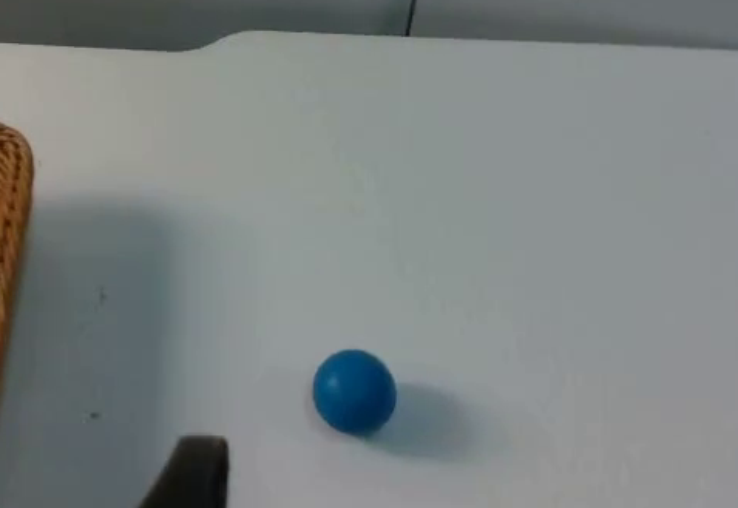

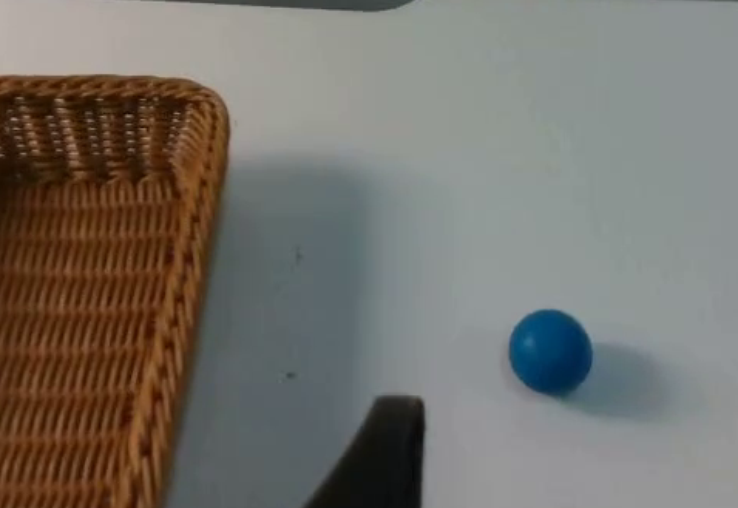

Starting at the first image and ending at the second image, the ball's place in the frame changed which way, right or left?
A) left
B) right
B
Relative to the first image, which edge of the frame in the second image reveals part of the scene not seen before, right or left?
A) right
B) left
B
